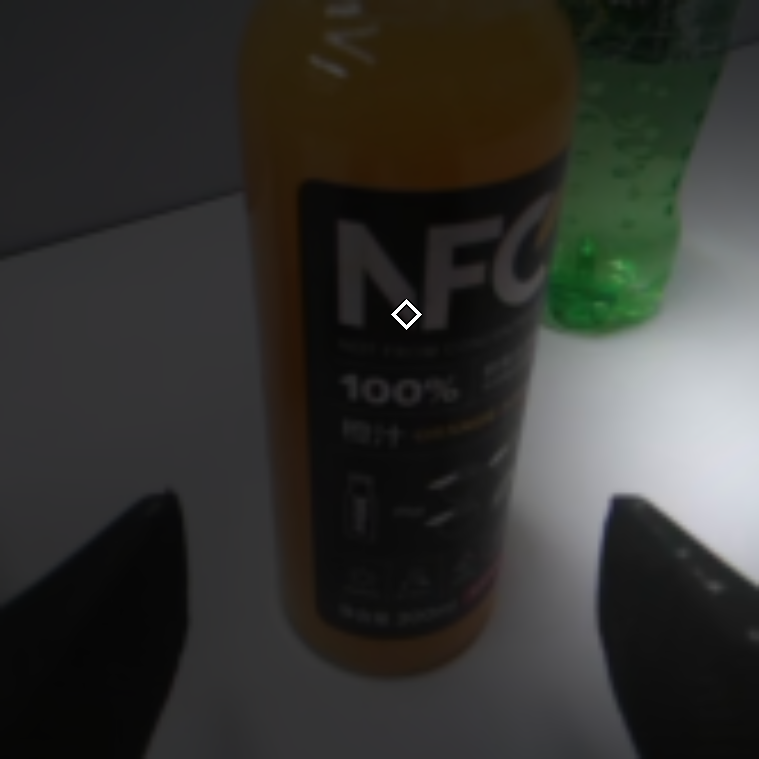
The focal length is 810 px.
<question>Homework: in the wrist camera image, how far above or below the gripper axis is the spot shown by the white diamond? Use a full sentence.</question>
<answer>Seen from the wrist camera, the spot shown by the white diamond sits off the gripper axis vertically, at 33 millimeters up.</answer>
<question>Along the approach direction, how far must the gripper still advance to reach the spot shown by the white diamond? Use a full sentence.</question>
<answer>Looking down the gripper's axis, the fingertips are behind the spot shown by the white diamond by 16 millimeters.</answer>
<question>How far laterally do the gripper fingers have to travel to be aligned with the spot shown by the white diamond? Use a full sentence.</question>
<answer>The TCP must translate sideways to align with the spot shown by the white diamond, by 2 millimeters to the right.</answer>
